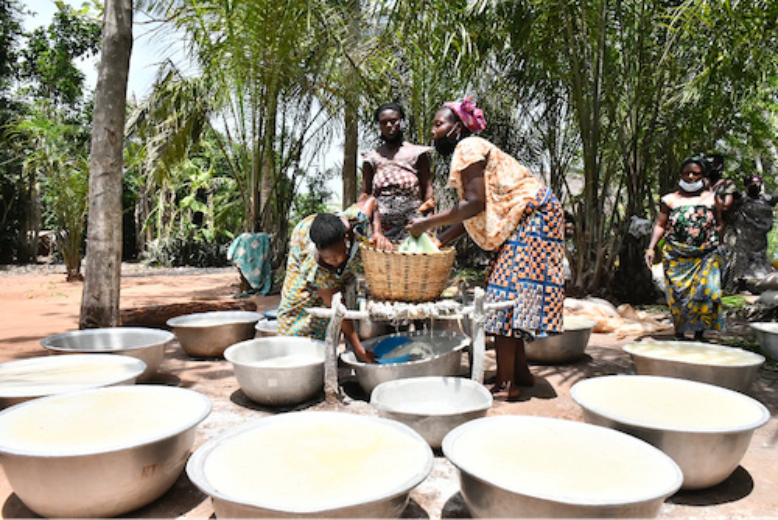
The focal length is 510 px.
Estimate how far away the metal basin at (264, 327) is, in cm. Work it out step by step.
Edges: (254, 327), (277, 327)
Actual size ≈ 15.5 cm
Size in pixels = 277 - 254 = 23 px
Depth = focal length · actual size / size in pixels = 510 · 15.5 / 23 = 343.7 cm
